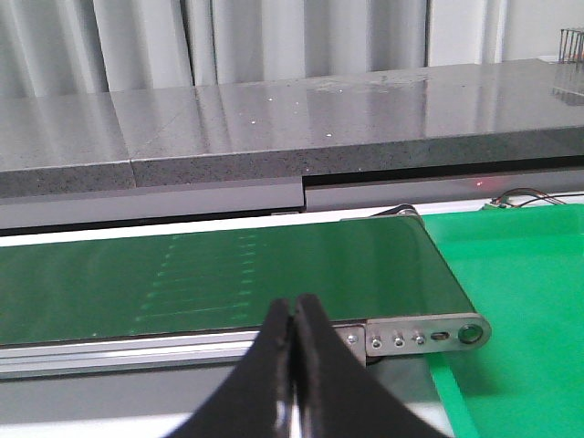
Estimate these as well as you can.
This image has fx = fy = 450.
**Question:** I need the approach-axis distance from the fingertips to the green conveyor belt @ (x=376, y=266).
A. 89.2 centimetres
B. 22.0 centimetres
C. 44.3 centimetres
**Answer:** B.

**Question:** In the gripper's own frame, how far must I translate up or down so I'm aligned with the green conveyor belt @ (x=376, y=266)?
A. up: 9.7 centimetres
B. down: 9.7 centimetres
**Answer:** B.

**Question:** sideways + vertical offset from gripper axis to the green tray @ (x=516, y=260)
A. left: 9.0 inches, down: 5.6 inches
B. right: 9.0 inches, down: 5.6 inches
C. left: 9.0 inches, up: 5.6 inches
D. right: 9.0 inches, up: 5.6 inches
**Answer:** B.

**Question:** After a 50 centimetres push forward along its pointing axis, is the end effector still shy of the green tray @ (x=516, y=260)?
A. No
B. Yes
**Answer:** A.

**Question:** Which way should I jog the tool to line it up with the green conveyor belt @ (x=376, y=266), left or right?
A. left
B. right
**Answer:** B.

